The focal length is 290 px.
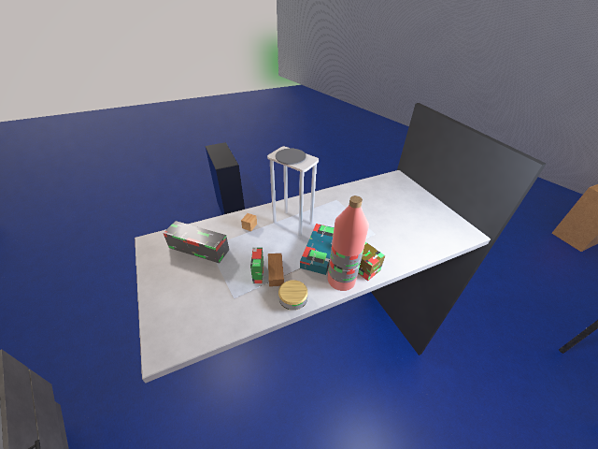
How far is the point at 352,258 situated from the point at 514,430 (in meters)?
1.411

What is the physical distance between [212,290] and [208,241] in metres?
0.153

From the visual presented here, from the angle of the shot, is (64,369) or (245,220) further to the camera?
(64,369)

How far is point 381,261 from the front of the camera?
898 millimetres

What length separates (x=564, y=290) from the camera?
2.022m

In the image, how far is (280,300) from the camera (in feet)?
2.702

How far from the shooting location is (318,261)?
35.99 inches

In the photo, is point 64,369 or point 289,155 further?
point 64,369

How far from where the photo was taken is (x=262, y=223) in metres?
1.103

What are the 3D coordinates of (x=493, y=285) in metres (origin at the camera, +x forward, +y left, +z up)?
(2.042, -1.364, -0.429)

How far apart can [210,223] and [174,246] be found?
16.8 centimetres

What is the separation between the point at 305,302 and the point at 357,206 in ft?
1.046

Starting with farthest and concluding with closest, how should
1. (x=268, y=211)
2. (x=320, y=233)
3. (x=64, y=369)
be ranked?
(x=64, y=369) → (x=268, y=211) → (x=320, y=233)

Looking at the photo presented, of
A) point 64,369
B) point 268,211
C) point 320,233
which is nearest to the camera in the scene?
point 320,233

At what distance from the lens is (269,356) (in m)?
1.648

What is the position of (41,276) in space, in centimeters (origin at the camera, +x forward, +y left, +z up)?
(204.0, 180.1, -36.3)

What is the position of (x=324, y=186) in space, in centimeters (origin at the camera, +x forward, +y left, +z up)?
(292.0, -25.7, 37.9)

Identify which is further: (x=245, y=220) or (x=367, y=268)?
(x=245, y=220)

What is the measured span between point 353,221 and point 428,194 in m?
0.703

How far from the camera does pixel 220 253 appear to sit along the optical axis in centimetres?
93.7

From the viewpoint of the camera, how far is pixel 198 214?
8.415 feet

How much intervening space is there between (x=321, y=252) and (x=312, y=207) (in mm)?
179

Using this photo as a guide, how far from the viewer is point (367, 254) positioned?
89.3 centimetres
